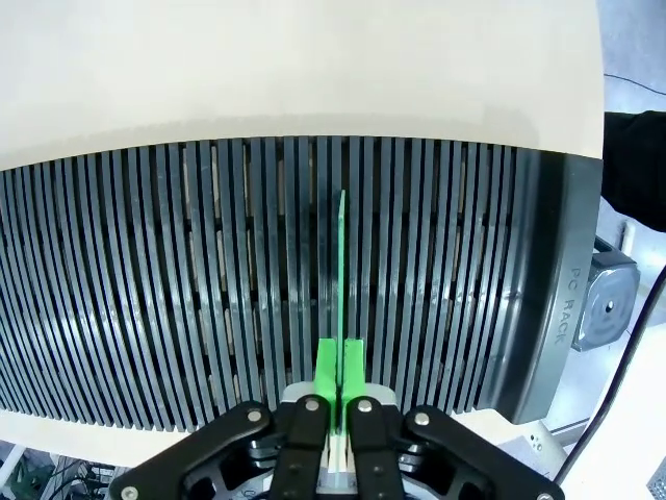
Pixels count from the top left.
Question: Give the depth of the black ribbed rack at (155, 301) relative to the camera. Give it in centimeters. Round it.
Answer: Looks like 19cm.

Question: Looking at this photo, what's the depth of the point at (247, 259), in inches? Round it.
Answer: The camera is 7in from the point at (247, 259).

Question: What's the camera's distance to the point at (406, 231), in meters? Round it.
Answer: The camera is 0.19m from the point at (406, 231).

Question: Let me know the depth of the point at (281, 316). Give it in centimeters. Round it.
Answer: Somewhere near 20cm.

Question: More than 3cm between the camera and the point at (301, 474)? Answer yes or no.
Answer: yes

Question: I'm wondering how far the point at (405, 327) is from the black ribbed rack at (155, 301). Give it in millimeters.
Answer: Around 140mm.

